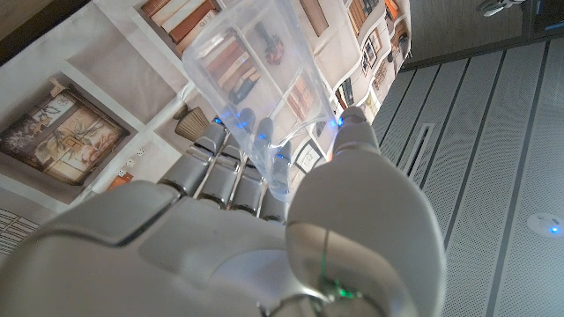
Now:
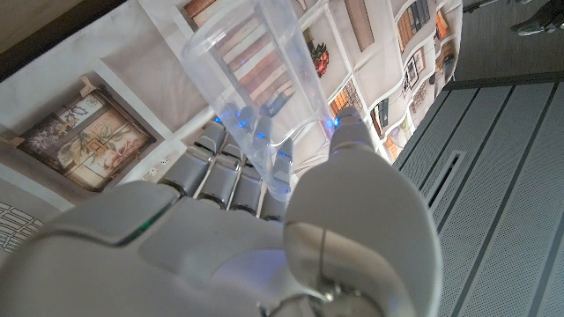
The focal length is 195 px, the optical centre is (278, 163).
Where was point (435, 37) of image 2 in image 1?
[387, 18]
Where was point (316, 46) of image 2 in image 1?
[271, 36]
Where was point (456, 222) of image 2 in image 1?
[431, 188]
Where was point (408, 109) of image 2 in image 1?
[371, 87]
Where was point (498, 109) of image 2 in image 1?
[458, 81]
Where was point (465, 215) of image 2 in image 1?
[439, 180]
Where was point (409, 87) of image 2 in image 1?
[369, 66]
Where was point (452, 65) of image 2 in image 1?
[407, 43]
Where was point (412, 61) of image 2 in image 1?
[369, 42]
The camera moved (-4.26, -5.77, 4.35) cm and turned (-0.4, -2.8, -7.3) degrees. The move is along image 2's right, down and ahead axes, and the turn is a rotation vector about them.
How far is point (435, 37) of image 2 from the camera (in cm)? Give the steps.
Match in image 1: (387, 18)
Lens distortion: small, but non-square pixels can throw off triangulation
Depth ≈ 82.5 cm
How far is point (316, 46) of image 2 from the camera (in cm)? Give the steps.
Match in image 1: (271, 36)
Lens distortion: small, but non-square pixels can throw off triangulation
Depth ≈ 52.3 cm
